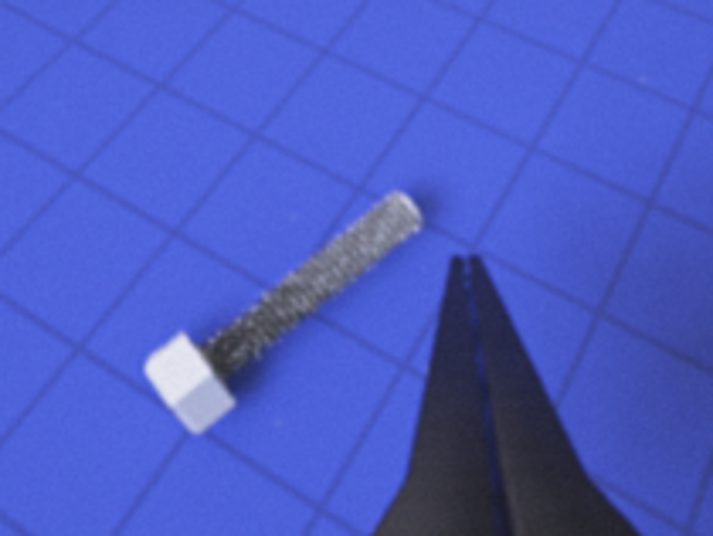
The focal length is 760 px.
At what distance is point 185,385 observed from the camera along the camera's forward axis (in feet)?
0.56

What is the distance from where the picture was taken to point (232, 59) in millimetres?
227

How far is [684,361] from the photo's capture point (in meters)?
0.18

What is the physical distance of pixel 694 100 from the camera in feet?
0.68

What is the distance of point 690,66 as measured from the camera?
0.694 feet

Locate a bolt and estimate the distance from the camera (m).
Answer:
(205, 371), 0.171 m
